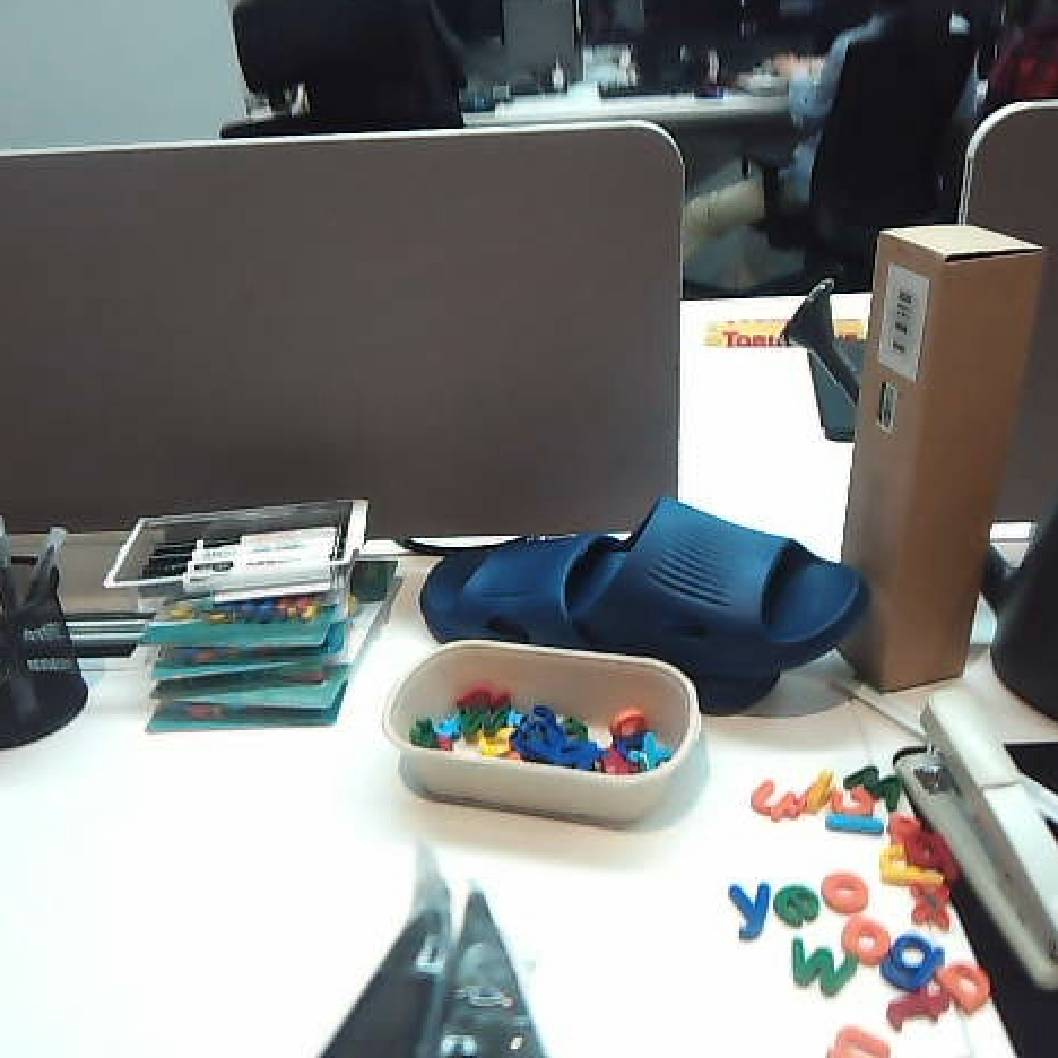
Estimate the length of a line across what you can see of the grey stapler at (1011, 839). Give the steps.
Actual size ≈ 5.2 cm
Edge pixels: (963, 870), (1043, 819)
Size in the image = √((1043 − 963)² + (870 − 819)²) = 95 px
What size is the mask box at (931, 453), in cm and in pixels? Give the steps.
Actual size ≈ 29.8 cm
Edge pixels: (898, 689), (964, 227)
Size in the image = √((964 − 898)² + (689 − 227)²) = 467 px
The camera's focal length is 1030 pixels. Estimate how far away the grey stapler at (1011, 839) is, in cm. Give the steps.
Distance from the camera = focal length × actual size / size in the image = 1030 × 5.2 / 95 = 56.4 cm
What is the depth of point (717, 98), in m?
3.271
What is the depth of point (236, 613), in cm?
73.2
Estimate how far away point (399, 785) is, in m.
0.639
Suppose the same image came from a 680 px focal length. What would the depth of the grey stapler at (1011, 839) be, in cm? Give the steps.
Distance from the camera = focal length × actual size / size in the image = 680 × 5.2 / 95 = 37.2 cm
